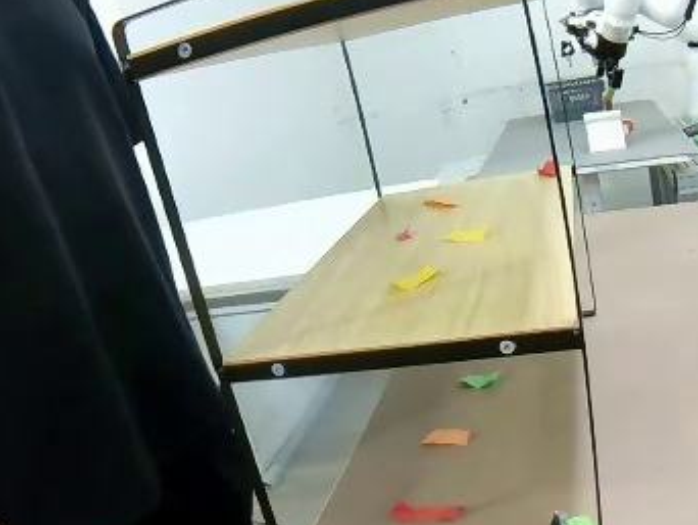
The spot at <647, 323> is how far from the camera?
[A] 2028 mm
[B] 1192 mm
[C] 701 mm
[C] 701 mm
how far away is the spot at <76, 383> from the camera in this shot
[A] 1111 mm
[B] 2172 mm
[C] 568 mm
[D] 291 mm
[C] 568 mm
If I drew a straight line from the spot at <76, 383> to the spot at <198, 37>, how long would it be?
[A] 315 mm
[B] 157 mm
[A] 315 mm
